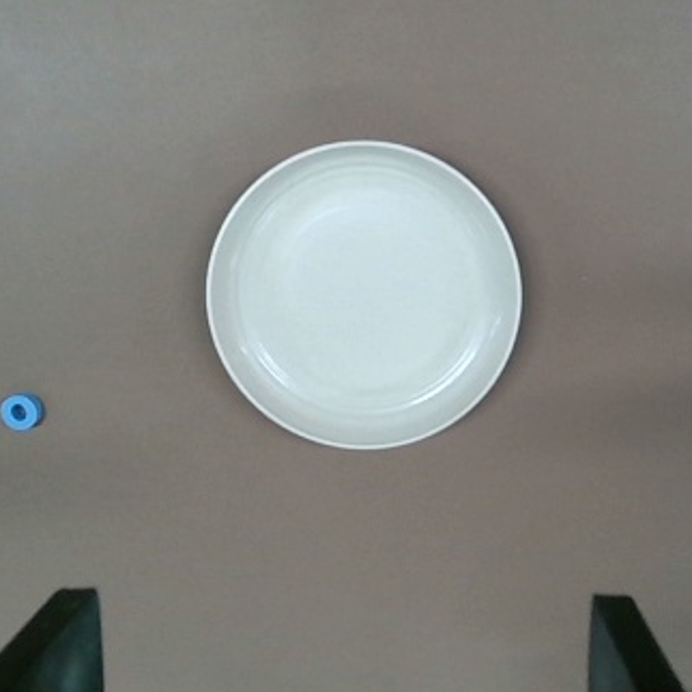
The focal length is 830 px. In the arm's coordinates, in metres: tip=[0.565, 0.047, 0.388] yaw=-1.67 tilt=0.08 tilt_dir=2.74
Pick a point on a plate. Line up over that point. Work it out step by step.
Plate: pixel (366, 274)
Spot straight below the gripper: (397, 292)
Gap right in the image: about -0.019 m
Gap up in the image: about 0.012 m
Image right, in the arm's axes = (cos(yaw), sin(yaw)) = (cos(-1.67), sin(-1.67)) = (-0.099, -0.995)
Image up, in the arm's axes = (-sin(yaw), cos(yaw)) = (0.995, -0.099)
Move = gap right * image right + gap up * image up = -0.019 * (-0.099, -0.995) + 0.012 * (0.995, -0.099) = (0.014, 0.018) m
Goal = tip + move = (0.565, 0.047) + (0.014, 0.018) = (0.579, 0.065) m
Length of the move = sqrt(0.014^2 + 0.018^2) = 0.023 m
Lined up before the move (within 0.02 m)? 0.023 >= 0.02, so no
